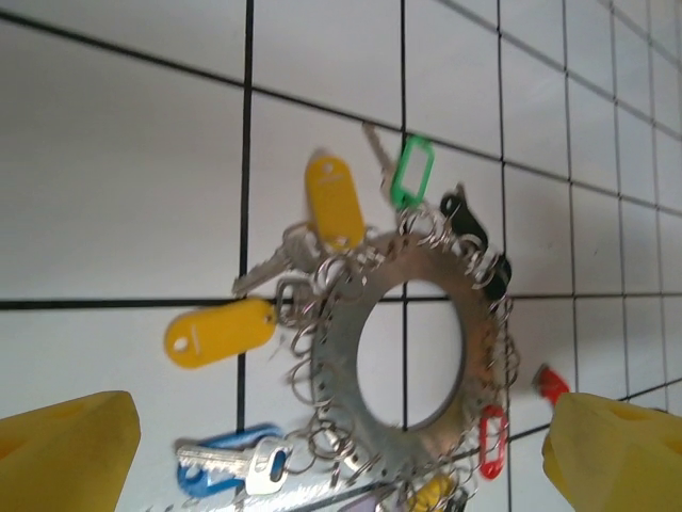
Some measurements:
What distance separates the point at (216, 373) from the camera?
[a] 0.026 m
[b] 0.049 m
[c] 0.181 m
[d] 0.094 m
c
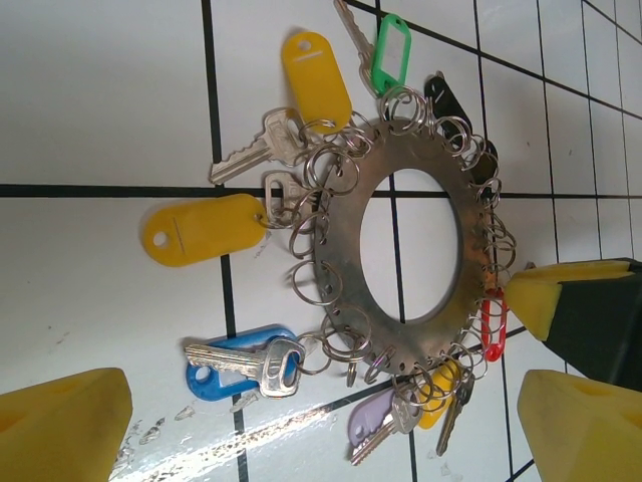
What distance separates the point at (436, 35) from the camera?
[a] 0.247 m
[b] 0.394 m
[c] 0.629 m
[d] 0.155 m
a
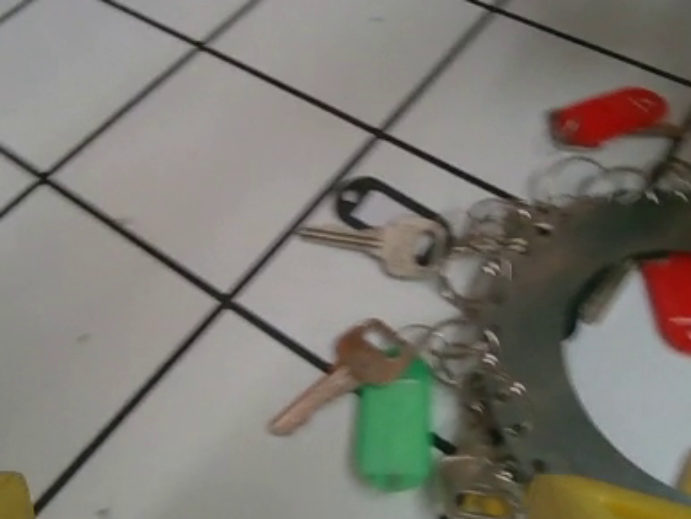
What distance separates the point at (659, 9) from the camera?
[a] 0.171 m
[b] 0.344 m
b
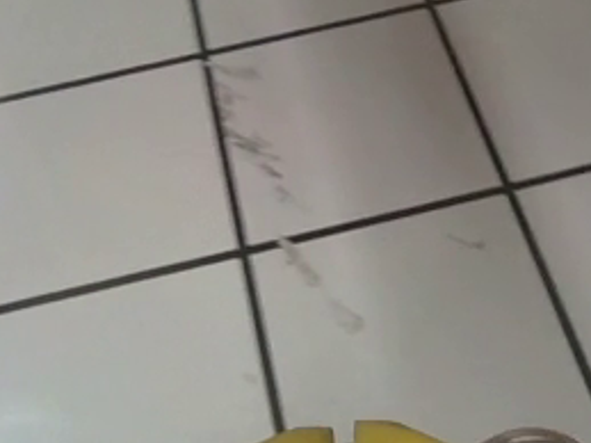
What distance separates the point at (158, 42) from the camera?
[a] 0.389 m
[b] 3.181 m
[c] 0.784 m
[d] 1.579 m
a
